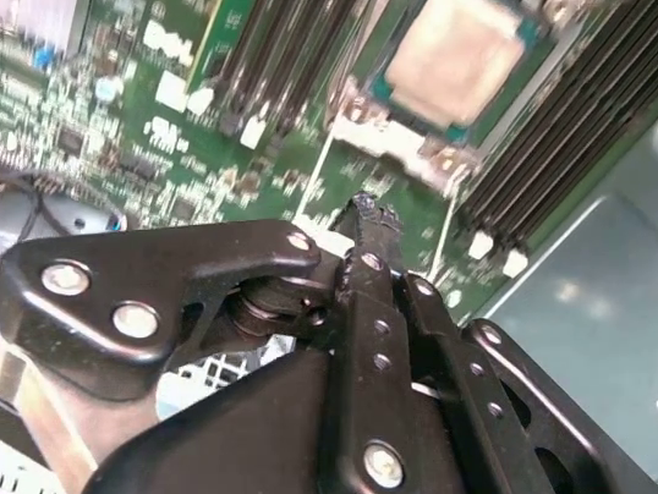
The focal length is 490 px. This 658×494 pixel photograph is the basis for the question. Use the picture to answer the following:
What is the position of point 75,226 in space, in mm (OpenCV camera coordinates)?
(-137, -11, 263)

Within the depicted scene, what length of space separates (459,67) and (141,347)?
0.169 metres

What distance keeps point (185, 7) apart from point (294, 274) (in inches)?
5.50

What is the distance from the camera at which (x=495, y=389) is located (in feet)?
0.296

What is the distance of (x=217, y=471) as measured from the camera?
0.187ft

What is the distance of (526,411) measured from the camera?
10.1cm

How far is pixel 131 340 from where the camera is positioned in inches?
2.56

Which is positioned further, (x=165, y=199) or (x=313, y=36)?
(x=165, y=199)

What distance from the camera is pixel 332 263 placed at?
0.406ft

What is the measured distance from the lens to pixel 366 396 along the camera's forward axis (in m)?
0.071

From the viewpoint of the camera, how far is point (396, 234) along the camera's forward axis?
0.504 feet

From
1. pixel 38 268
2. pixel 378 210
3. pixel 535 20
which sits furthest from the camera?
pixel 535 20

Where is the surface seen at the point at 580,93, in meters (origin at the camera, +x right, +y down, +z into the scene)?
(0.104, -0.064, 0.200)

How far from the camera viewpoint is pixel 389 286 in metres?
0.116

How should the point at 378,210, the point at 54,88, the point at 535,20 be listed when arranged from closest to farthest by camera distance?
the point at 378,210 → the point at 535,20 → the point at 54,88

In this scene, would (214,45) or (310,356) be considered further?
(214,45)

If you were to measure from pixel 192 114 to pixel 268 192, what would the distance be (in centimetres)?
4.9

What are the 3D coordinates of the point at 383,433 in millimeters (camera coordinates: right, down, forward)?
(7, 26, 66)

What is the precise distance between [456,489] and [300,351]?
0.033 m

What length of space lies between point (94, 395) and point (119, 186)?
191 mm

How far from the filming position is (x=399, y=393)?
2.99 inches

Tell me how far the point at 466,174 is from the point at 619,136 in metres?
0.065
